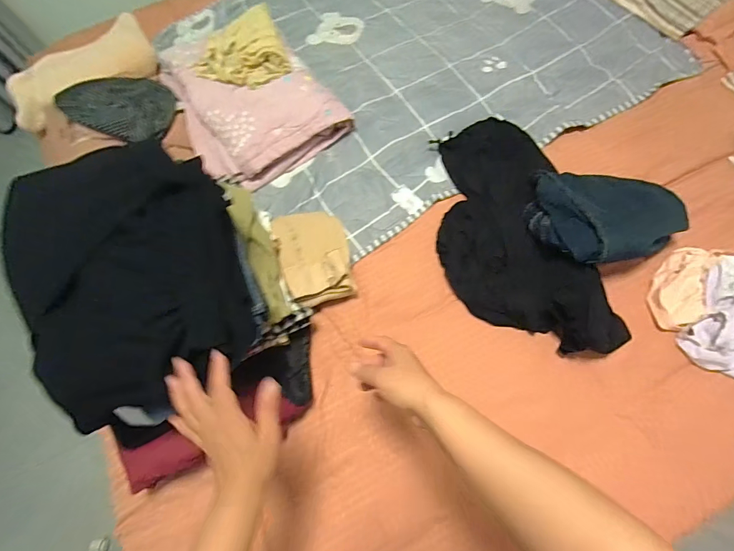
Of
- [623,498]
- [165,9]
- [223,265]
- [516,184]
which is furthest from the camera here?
[165,9]

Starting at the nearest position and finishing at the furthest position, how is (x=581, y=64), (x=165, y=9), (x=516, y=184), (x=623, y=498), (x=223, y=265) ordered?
(x=223, y=265) → (x=623, y=498) → (x=516, y=184) → (x=581, y=64) → (x=165, y=9)

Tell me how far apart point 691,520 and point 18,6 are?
2499mm

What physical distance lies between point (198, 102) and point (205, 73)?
3.32 inches

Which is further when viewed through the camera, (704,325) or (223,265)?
(704,325)

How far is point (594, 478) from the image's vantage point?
650mm

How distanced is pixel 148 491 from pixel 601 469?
0.797 metres

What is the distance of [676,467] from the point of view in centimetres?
64.6

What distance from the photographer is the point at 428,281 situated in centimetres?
80.2

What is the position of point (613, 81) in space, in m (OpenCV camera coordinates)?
(0.650, -0.511, 0.974)

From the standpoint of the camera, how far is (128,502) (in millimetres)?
688

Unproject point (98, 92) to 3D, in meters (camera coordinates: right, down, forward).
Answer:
(-0.574, -0.393, 0.807)

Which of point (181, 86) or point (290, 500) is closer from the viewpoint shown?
point (290, 500)

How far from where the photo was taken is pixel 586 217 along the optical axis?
0.678m

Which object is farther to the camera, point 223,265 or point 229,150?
point 229,150

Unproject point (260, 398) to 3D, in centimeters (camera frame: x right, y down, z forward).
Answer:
(-11.7, 13.5, 41.8)

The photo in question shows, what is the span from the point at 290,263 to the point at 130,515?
0.528 m

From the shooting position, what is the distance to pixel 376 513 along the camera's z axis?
65.4cm

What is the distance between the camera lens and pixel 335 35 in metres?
1.113

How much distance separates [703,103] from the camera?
3.093 ft

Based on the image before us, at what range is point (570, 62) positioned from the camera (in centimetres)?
100.2

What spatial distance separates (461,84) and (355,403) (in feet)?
2.769

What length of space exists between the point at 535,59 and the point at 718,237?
62.6 cm
